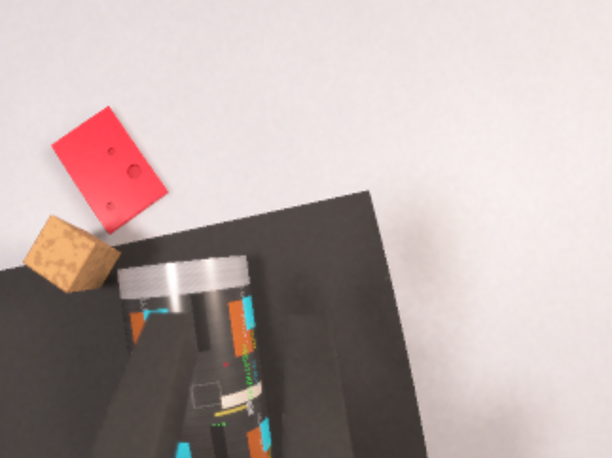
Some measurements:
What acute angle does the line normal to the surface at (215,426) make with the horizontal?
approximately 82°
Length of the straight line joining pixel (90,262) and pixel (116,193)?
approximately 3 inches
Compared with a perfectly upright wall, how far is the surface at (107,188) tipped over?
approximately 90°
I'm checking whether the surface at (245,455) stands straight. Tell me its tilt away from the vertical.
approximately 60°
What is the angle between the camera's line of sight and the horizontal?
approximately 74°
